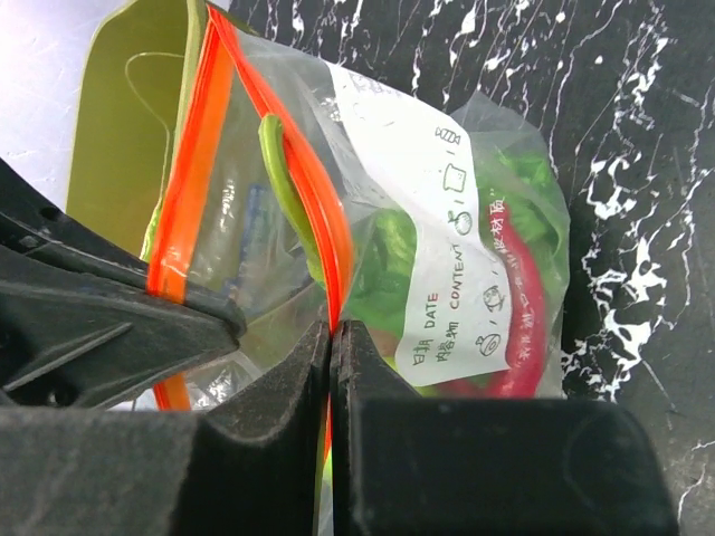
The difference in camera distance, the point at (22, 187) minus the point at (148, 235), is -0.409 m.
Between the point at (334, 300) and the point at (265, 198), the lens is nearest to the point at (334, 300).
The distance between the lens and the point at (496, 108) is 0.374 m.
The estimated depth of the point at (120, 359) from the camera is 0.170 m.
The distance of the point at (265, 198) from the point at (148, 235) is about 0.477 m.
